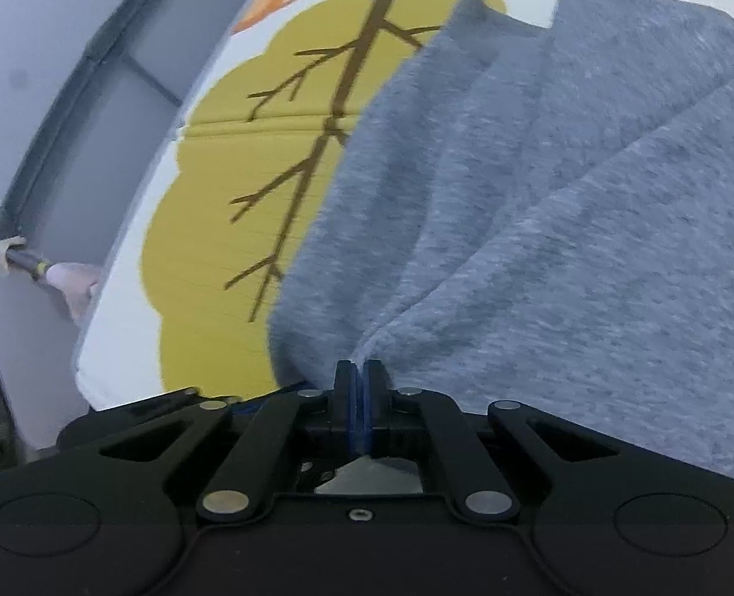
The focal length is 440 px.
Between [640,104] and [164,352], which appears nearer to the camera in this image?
[640,104]

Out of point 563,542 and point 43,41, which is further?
point 43,41

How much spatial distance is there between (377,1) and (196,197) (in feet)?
0.871

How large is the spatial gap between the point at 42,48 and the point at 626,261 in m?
1.527

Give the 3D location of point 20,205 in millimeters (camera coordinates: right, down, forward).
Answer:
(-1022, -248, 1003)

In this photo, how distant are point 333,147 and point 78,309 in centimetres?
54.3

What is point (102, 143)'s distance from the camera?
48.13 inches

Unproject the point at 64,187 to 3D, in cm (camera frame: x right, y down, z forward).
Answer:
(-95.2, -32.7, 113.6)

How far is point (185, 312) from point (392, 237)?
198mm

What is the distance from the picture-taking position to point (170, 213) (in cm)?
39.7

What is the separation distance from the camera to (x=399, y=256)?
23.7cm

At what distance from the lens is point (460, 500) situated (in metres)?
0.057

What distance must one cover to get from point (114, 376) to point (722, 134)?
0.488 meters

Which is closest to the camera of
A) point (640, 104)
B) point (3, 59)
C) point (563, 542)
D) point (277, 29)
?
point (563, 542)

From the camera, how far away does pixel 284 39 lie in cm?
41.5

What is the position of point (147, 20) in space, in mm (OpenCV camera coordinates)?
(-790, -978, 1229)

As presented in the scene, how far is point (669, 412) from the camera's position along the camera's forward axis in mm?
146

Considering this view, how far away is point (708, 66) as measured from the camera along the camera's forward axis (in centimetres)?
16.9

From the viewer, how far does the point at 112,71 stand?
1.175 meters

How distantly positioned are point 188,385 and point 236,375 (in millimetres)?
49

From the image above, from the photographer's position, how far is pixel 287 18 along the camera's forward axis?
42.9 centimetres

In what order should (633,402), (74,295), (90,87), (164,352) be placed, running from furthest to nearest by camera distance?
(90,87)
(74,295)
(164,352)
(633,402)

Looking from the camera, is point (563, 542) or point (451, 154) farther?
point (451, 154)
